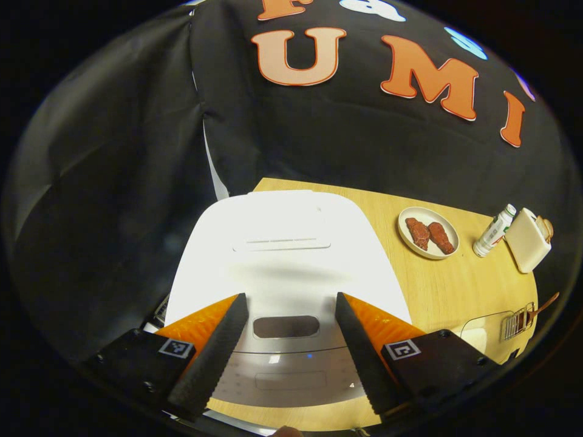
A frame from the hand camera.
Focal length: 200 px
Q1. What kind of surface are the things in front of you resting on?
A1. They are on a light, wood-coloured tabletop.

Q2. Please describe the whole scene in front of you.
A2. My two gripper fingers, with orange parts and black-and-white markers, reach toward a large white object with a slot in it on a light wooden surface. To the right are a round white dish holding two reddish-brown pieces, a small white bottle and some other items. Behind them hangs dark fabric with large orange letters and some blue ones.

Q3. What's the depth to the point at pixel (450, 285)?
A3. Approximately 0.311 m.

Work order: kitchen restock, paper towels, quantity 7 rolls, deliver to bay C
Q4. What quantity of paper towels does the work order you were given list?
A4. 7 rolls

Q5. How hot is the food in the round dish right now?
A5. Can't tell from a photo.

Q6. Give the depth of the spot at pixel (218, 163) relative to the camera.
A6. Approximately 0.761 m.

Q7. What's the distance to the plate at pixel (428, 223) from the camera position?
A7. Approximately 0.468 m.

